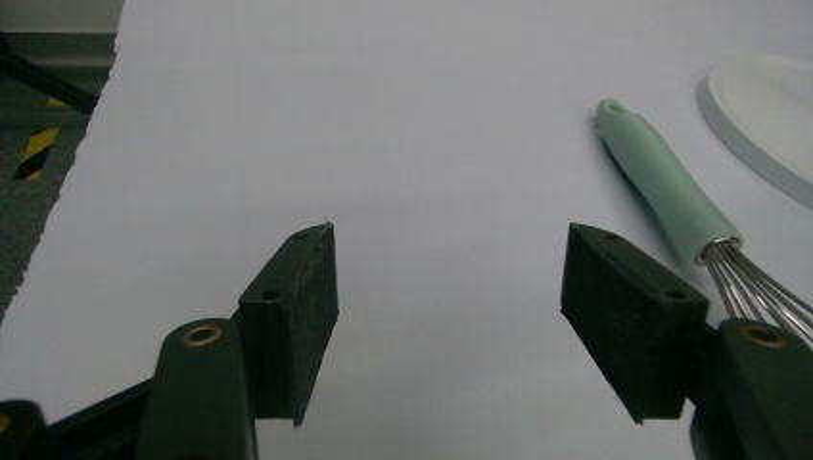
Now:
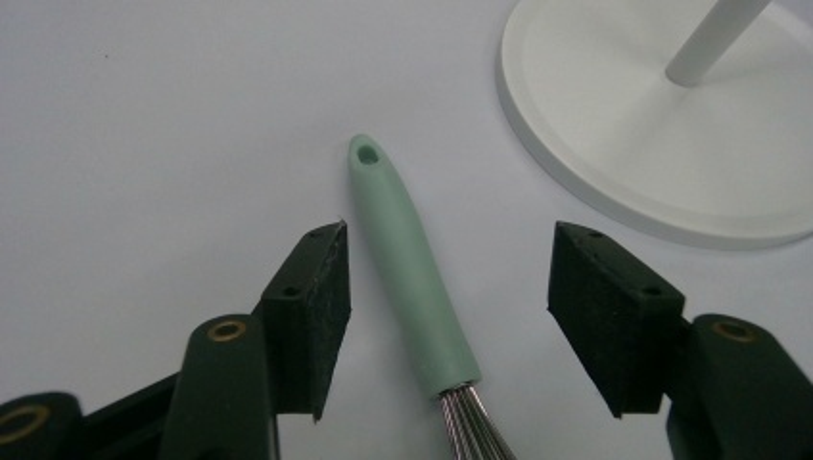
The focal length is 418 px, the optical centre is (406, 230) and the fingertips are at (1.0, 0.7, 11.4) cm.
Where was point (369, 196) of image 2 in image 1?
[625, 131]
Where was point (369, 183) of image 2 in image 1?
[623, 123]
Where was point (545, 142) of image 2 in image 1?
[751, 141]
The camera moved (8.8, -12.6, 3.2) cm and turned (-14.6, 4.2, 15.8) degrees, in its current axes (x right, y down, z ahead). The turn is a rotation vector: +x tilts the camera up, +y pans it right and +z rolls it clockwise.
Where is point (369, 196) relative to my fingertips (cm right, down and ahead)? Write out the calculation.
In image 1: (625, 131)
Lens distortion: small
Corrected for the turn = (625, 131) rotated by (14.6, -4.2, -15.8) degrees = (558, -44)
Disparity in y = -44 - 196 = -240 px
Pixels from centre = -44 - 230 = -274 px
Depth = (focal length * move down - pixels from centre * move ahead) / disparity = (418 * (-12.6) - (-274) * 3.2) / (-240) = (-5266.8 - (-876.8)) / (-240) = -4390 / (-240) = 18.3 cm
Right of the camera = (x - centre x) * depth / focal length = (369 - 406) * 18.3 / 418 = -1.6 cm
Down from the camera = (y - centre y) * depth / focal length = (196 - 230) * 18.3 / 418 = -1.5 cm
From the fingertips = (right, down, depth) - fingertips = (-1.6, -1.5, 18.3) - (1.0, 0.7, 11.4) = (-2.6, -2.2, 6.9) cm
Between the fingers? no
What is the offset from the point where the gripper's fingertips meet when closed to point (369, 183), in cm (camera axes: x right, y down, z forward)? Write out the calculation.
In image 1: (623, 123)
Lens distortion: small
Corrected for the turn = (623, 123) rotated by (14.6, -4.2, -15.8) degrees = (554, -53)
Disparity in y = -53 - 183 = -236 px
Pixels from centre = -53 - 230 = -283 px
Depth = (focal length * move down - pixels from centre * move ahead) / disparity = (418 * (-12.6) - (-283) * 3.2) / (-236) = (-5266.8 - (-905.6)) / (-236) = -4361.2 / (-236) = 18.5 cm
Right of the camera = (x - centre x) * depth / focal length = (369 - 406) * 18.5 / 418 = -1.6 cm
Down from the camera = (y - centre y) * depth / focal length = (183 - 230) * 18.5 / 418 = -2.1 cm
From the fingertips = (right, down, depth) - fingertips = (-1.6, -2.1, 18.5) - (1.0, 0.7, 11.4) = (-2.6, -2.8, 7.1) cm
Between the fingers? no
